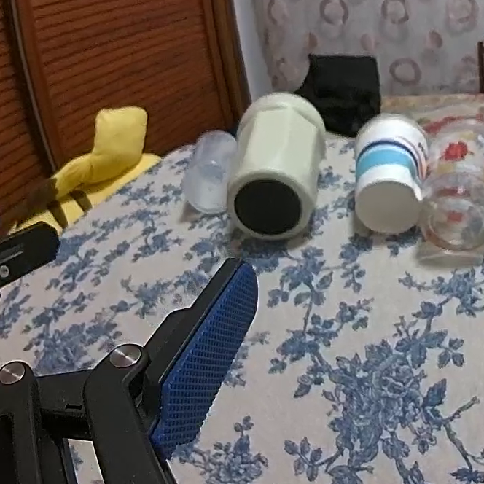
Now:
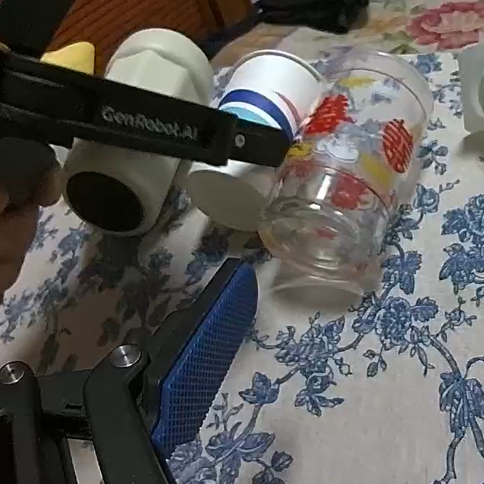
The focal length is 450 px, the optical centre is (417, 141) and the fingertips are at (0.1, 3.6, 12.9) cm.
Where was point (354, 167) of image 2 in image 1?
[481, 177]
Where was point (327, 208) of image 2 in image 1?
[469, 201]
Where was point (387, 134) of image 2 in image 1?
out of view
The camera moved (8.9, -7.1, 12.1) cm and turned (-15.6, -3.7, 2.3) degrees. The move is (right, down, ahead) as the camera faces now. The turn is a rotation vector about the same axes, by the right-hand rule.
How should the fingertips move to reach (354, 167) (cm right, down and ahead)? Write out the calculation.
In image 1: (481, 177)
Lens distortion: small
Without the rotation = (481, 177) rotated by (15.6, 3.7, -2.3) degrees = (511, 50)
Shift in x = 511 − 354 = 157 px
Pixels from centre = 511 − 417 = 94 px
Depth = (focal length × move right − pixels from centre × move ahead) ÷ shift = (450 × 8.9 − 94 × 12.1) ÷ 157 = (4005 − 1137.4) ÷ 157 = 2867.6 ÷ 157 = 18.3 cm
Right of the camera = (x − centre x) × depth ÷ focal length = (354 − 417) × 18.3 ÷ 450 = -2.6 cm
Down from the camera = (y − centre y) × depth ÷ focal length = (167 − 141) × 18.3 ÷ 450 = 1.1 cm
From the fingertips = (right, down, depth) − fingertips = (-2.6, 1.1, 18.3) − (0.1, 3.6, 12.9) = (-2.7, -2.5, 5.4) cm
Would closing now pinch that exact spot? no
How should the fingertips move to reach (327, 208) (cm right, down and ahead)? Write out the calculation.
In image 1: (469, 201)
Lens distortion: small
Without the rotation = (469, 201) rotated by (15.6, 3.7, -2.3) degrees = (499, 75)
Shift in x = 499 − 327 = 172 px
Pixels from centre = 499 − 417 = 82 px
Depth = (focal length × move right − pixels from centre × move ahead) ÷ shift = (450 × 8.9 − 82 × 12.1) ÷ 172 = (4005 − 992.2) ÷ 172 = 3012.8 ÷ 172 = 17.5 cm
Right of the camera = (x − centre x) × depth ÷ focal length = (327 − 417) × 17.5 ÷ 450 = -3.5 cm
Down from the camera = (y − centre y) × depth ÷ focal length = (208 − 141) × 17.5 ÷ 450 = 2.6 cm
From the fingertips = (right, down, depth) − fingertips = (-3.5, 2.6, 17.5) − (0.1, 3.6, 12.9) = (-3.6, -1.0, 4.6) cm
Would closing now pinch that exact spot? no
